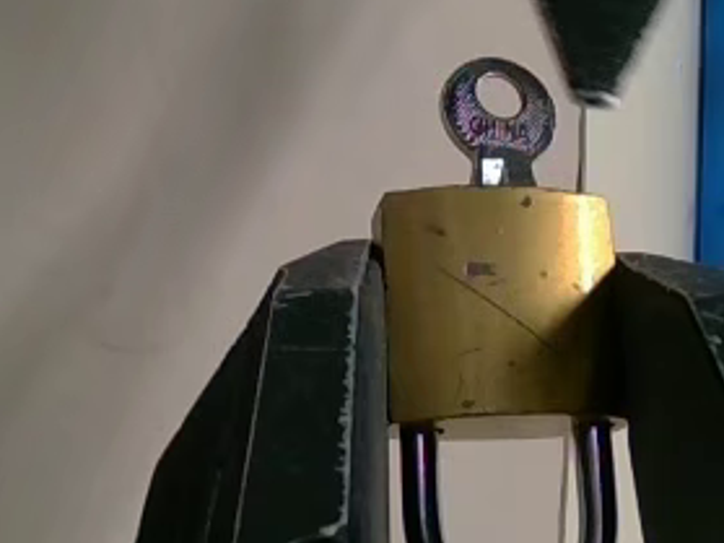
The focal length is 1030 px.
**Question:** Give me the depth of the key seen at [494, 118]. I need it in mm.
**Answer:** 119 mm

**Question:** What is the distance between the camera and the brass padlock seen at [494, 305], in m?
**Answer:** 0.098 m

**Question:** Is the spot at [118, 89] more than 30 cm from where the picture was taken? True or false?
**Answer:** false

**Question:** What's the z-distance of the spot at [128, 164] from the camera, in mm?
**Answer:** 183 mm

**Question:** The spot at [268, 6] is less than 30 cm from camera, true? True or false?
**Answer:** true

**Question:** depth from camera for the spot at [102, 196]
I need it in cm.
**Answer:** 17.8 cm

